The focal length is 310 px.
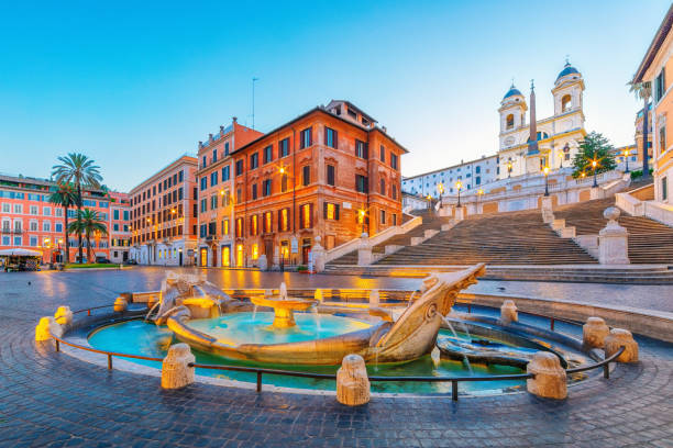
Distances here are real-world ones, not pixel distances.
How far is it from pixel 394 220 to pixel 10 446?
35169 millimetres

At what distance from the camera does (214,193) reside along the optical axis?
41500 millimetres

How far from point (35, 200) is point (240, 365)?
7952 cm

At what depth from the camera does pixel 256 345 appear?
5.30m

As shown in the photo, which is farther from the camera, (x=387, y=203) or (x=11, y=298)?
(x=387, y=203)

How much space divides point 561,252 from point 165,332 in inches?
774

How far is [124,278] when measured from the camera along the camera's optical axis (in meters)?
21.1

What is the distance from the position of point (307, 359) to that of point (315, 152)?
2554cm

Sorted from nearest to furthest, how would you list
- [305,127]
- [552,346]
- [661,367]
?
[661,367]
[552,346]
[305,127]

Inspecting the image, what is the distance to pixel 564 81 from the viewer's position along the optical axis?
63125 mm

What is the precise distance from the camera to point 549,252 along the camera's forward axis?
1775cm

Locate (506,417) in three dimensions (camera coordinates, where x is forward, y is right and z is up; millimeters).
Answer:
(3074, 1700, -1942)

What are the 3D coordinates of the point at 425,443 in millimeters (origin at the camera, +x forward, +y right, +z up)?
(2668, 769, -1905)

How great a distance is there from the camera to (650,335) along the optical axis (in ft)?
18.8

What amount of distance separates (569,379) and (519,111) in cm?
8001

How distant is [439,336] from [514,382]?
193 centimetres

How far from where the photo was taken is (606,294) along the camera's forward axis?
9289 millimetres

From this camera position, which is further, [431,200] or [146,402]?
[431,200]

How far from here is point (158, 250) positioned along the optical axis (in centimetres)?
5269

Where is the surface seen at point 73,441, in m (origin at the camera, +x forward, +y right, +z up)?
(2.70, -2.31, -1.91)

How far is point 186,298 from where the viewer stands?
8008 mm

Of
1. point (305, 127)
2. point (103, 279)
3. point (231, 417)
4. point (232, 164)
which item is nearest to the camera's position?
point (231, 417)

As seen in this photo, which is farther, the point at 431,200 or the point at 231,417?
the point at 431,200
